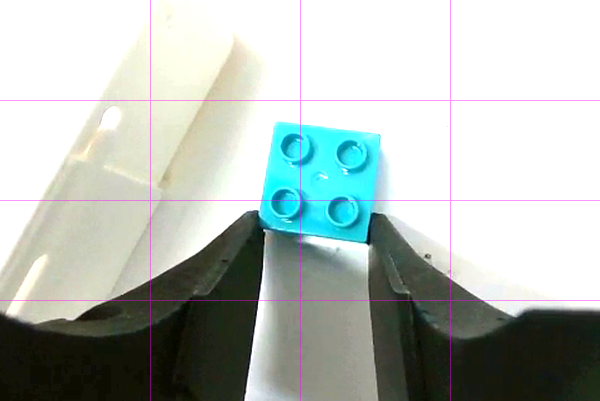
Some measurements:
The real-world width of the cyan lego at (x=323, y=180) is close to 31 mm.
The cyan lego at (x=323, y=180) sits 135 mm from the camera.
